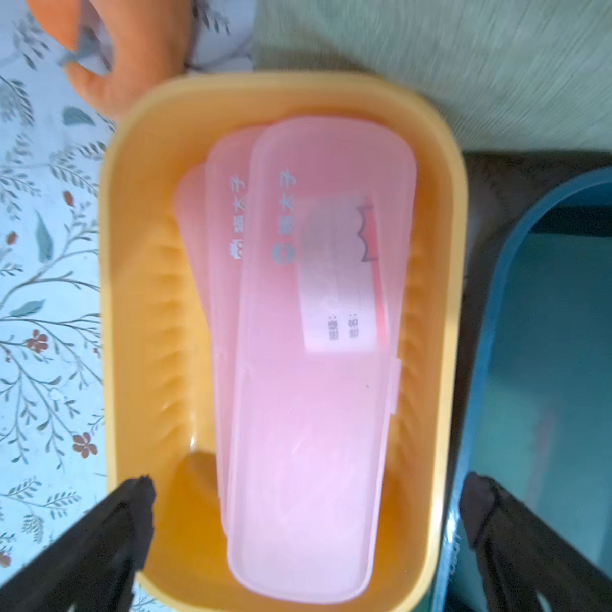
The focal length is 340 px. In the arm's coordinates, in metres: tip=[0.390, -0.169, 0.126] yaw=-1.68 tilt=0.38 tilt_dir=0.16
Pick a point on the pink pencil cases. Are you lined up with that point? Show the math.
Pink pencil cases: pixel (306, 371)
Going straight down, the gripper lands at: (331, 406)
Error right in the image ≈ -0.011 m
Error up in the image ≈ 0.016 m
Image right, in the arm's axes = (cos(yaw), sin(yaw)) = (cos(-1.68), sin(-1.68)) = (-0.109, -0.994)
Image up, in the arm's axes = (-sin(yaw), cos(yaw)) = (0.994, -0.109)
Move = error right × image right + error up × image up = -0.011 × (-0.109, -0.994) + 0.016 × (0.994, -0.109) = (0.017, 0.009) m
Goal = tip + move = (0.390, -0.169) + (0.017, 0.009) = (0.407, -0.160) m
Length of the move = √(0.017² + 0.009²) = 0.019 m
Lined up (within 0.02 m)? 0.019 < 0.02, so yes
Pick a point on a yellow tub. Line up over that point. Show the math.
Yellow tub: pixel (128, 297)
Going straight down, the gripper lands at: (331, 406)
Error right in the image ≈ -0.107 m
Error up in the image ≈ 0.045 m
Image right, in the arm's axes = (cos(yaw), sin(yaw)) = (cos(-1.68), sin(-1.68)) = (-0.109, -0.994)
Image up, in the arm's axes = (-sin(yaw), cos(yaw)) = (0.994, -0.109)
Move = error right × image right + error up × image up = -0.107 × (-0.109, -0.994) + 0.045 × (0.994, -0.109) = (0.056, 0.101) m
Goal = tip + move = (0.390, -0.169) + (0.056, 0.101) = (0.446, -0.068) m
Length of the move = √(0.056² + 0.101²) = 0.115 m
Lined up before the move (within 0.02 m)? 0.115 ≥ 0.02, so no
